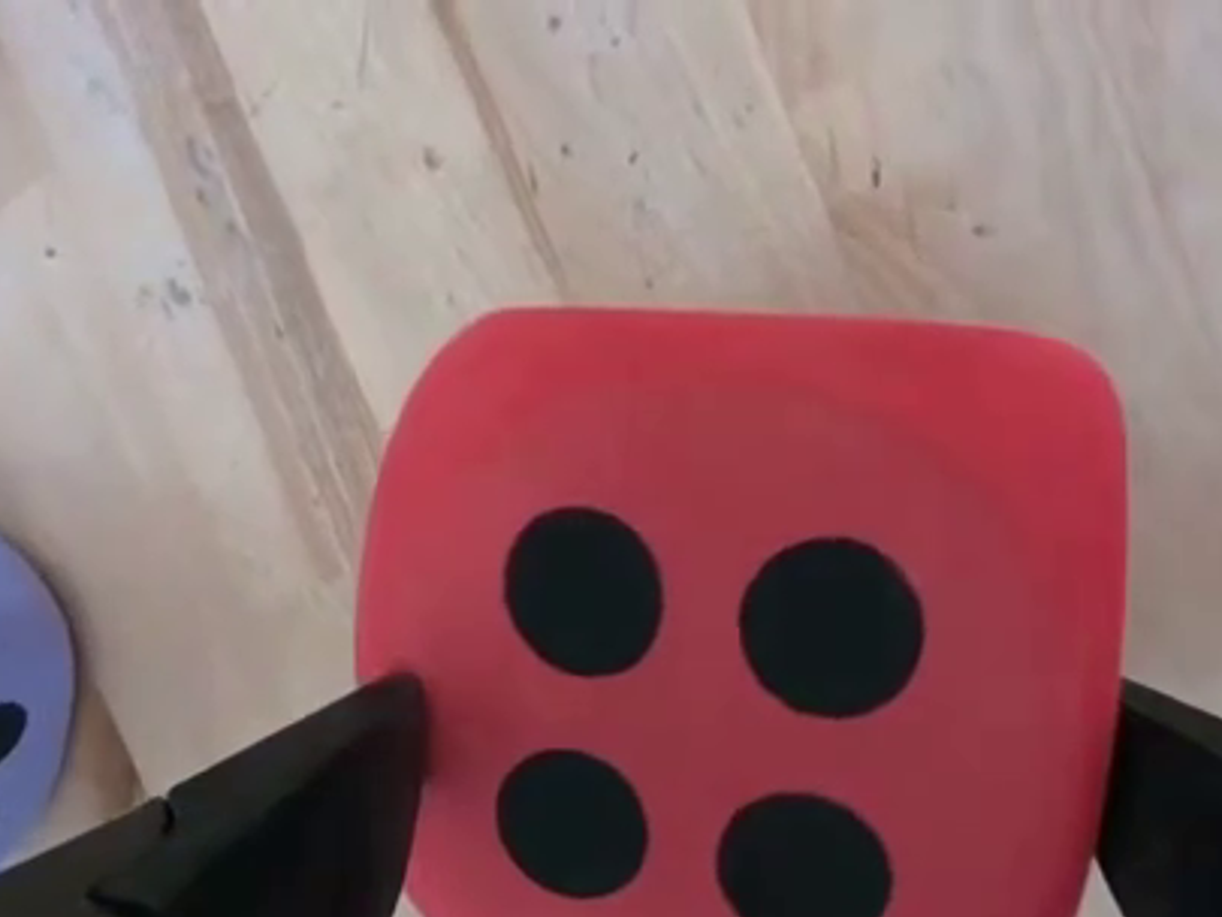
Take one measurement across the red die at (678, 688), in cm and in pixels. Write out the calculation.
Real size ≈ 7.3 cm
Opposite edges: (356, 672), (1116, 710)
Size in the image = √((1116 − 356)² + (710 − 672)²) = 761 px
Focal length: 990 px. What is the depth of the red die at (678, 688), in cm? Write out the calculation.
Depth = focal length × real size ÷ size in the image = 990 × 7.3 ÷ 761 = 9.5 cm
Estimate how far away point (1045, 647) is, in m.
0.085
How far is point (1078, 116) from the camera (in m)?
0.112
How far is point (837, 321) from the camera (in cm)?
8.7
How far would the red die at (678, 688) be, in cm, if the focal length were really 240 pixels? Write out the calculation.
Depth = focal length × real size ÷ size in the image = 240 × 7.3 ÷ 761 = 2.3 cm
